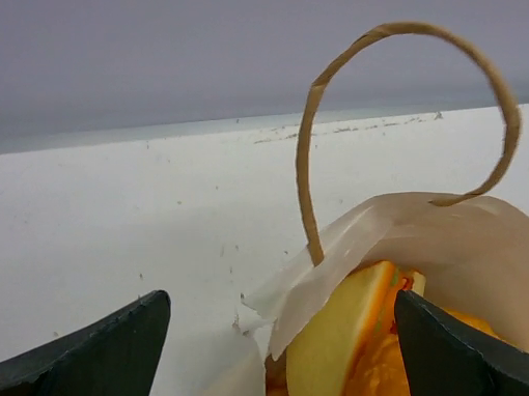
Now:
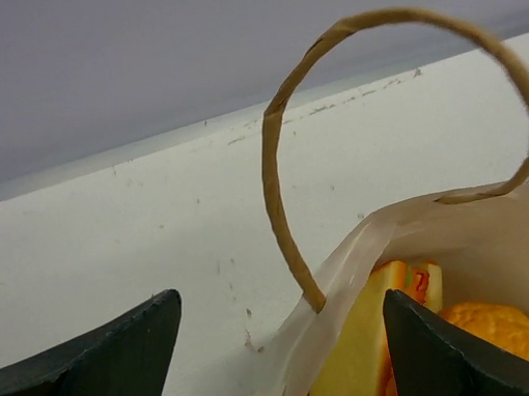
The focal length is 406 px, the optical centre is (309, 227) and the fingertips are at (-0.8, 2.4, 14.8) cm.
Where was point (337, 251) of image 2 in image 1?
[340, 220]
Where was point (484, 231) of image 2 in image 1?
[464, 248]
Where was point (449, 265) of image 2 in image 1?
[432, 281]
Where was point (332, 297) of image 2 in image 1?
[329, 258]
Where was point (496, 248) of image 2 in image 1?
[475, 266]
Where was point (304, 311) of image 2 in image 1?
[304, 260]
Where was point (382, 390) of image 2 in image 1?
[353, 365]
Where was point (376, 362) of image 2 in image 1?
[352, 342]
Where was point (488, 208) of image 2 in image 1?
[473, 223]
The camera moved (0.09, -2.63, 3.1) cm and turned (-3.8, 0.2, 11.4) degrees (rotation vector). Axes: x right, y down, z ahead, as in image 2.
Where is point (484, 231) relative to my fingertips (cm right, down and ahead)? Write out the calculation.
In image 1: (464, 248)
Lens distortion: small
Corrected for the turn = (464, 248) rotated by (3.8, -0.2, -11.4) degrees = (461, 190)
Shift in y = 190 - 231 = -41 px
Pixels from centre = 190 - 227 = -37 px
Depth = (focal length * move down - pixels from centre * move ahead) / shift = (406 * (-2.63) - (-37) * 3.1) / (-41) = (-1067.78 - (-114.7)) / (-41) = -953.08 / (-41) = 23.2 cm
Right of the camera: about 10.2 cm
Down from the camera: about 0.3 cm
Offset = (right, down, depth) - fingertips = (10.2, 0.3, 23.2) - (-0.8, 2.4, 14.8) = (11.0, -2.1, 8.4) cm
Between the fingers? no
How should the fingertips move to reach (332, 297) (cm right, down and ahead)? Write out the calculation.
In image 1: (329, 258)
Lens distortion: small
Corrected for the turn = (329, 258) rotated by (3.8, -0.2, -11.4) degrees = (331, 227)
Shift in y = 227 - 297 = -70 px
Pixels from centre = 227 - 227 = 0 px
Depth = (focal length * move down - pixels from centre * move ahead) / shift = (406 * (-2.63) - 0 * 3.1) / (-70) = (-1067.78 - 0) / (-70) = -1067.78 / (-70) = 15.3 cm
Right of the camera = (x - centre x) * depth / focal length = (332 - 309) * 15.3 / 406 = 0.9 cm
Down from the camera = (y - centre y) * depth / focal length = (297 - 227) * 15.3 / 406 = 2.6 cm
Offset = (right, down, depth) - fingertips = (0.9, 2.6, 15.3) - (-0.8, 2.4, 14.8) = (1.7, 0.2, 0.5) cm
Between the fingers? yes
